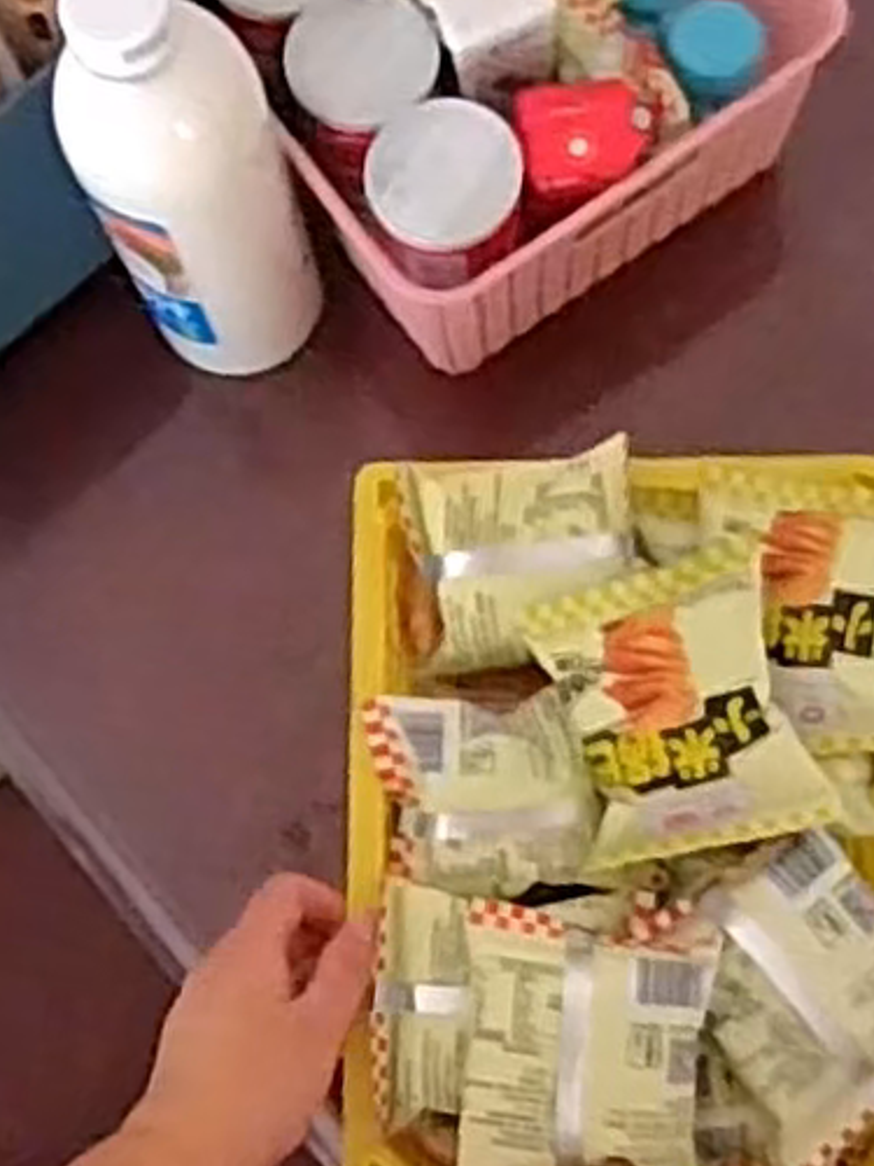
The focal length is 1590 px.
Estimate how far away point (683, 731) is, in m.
0.584
